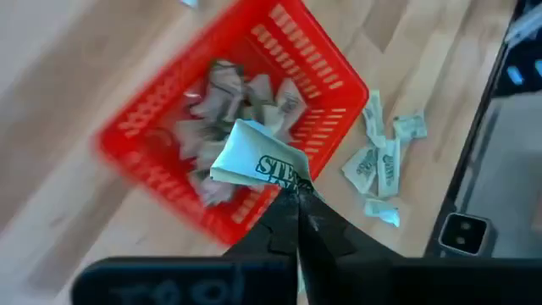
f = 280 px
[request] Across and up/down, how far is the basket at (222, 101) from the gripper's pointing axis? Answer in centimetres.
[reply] You'd move 4.7 centimetres left and 2.5 centimetres up.
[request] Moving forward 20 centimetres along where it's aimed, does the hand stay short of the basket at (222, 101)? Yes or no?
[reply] No.
